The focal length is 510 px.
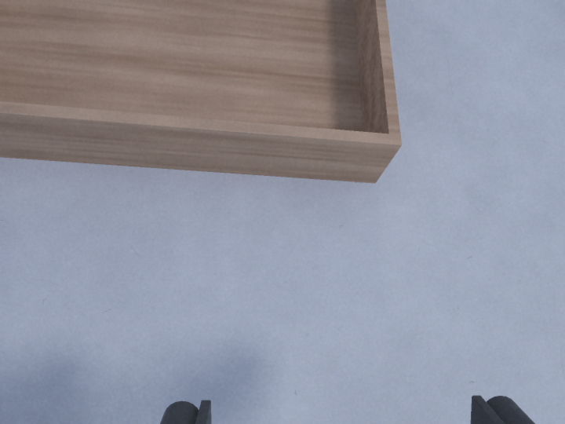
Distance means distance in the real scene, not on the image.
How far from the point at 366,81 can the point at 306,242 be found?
90 millimetres

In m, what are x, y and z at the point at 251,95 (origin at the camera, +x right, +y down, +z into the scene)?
(-0.016, -0.059, 0.263)

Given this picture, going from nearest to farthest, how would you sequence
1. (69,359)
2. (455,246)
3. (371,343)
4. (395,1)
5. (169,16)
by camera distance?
(69,359)
(371,343)
(455,246)
(169,16)
(395,1)

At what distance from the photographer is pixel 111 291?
21.5 centimetres

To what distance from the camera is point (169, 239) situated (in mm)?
228

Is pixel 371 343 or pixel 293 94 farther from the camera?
pixel 293 94

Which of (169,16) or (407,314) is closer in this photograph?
(407,314)

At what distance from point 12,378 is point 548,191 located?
26.4cm

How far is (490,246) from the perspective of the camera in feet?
0.825

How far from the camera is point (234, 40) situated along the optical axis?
27.5 centimetres

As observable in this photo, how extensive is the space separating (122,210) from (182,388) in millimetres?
82

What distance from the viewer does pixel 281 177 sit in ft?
0.819

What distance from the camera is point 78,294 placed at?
0.213m

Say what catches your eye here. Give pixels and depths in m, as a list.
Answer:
- tray [202, 78]: 0.262 m

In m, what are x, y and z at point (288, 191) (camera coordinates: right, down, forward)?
(0.003, -0.010, 0.247)

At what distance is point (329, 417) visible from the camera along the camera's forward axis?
20.8 centimetres

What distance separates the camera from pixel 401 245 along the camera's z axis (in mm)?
245

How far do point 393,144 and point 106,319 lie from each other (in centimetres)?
14.1
